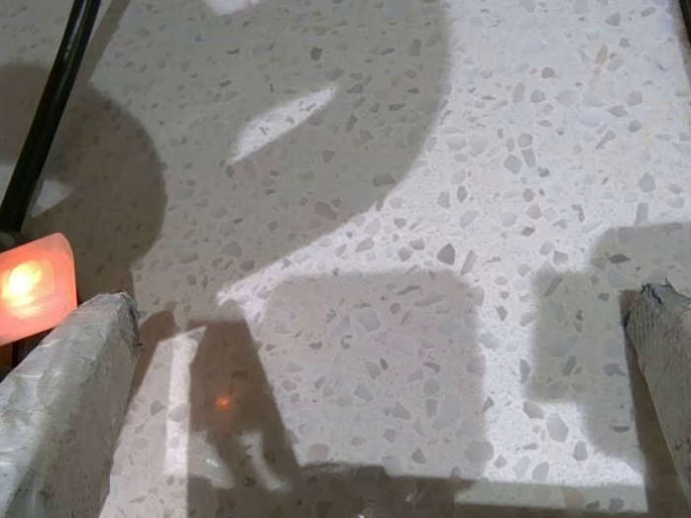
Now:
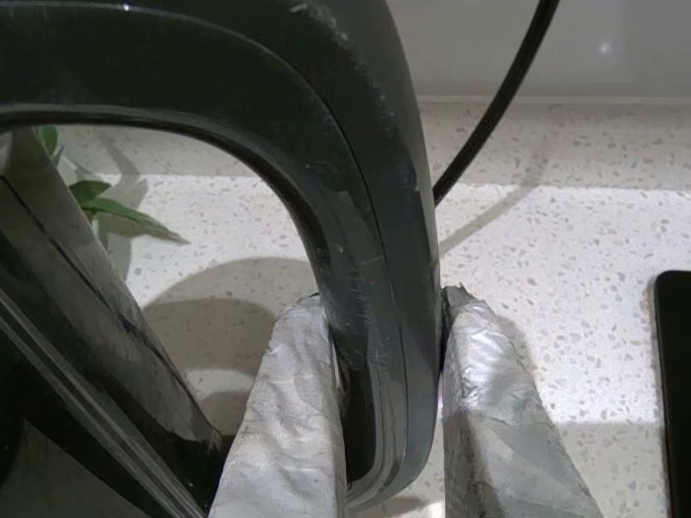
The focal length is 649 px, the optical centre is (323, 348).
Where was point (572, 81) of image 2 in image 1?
out of view
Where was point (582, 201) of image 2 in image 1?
out of view
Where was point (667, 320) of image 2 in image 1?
out of view
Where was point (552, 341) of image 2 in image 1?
out of view
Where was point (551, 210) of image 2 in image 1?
out of view
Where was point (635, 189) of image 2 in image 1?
out of view
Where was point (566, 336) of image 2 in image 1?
out of view
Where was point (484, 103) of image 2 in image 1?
out of view
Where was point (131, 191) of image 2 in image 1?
out of view
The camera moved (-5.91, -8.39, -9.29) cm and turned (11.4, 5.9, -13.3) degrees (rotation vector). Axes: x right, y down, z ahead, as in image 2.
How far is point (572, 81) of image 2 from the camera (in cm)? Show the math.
In image 1: out of view, so can't triangulate
Estimated depth ≈ 30.3 cm
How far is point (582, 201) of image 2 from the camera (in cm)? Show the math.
In image 1: out of view, so can't triangulate
Estimated depth ≈ 32.9 cm
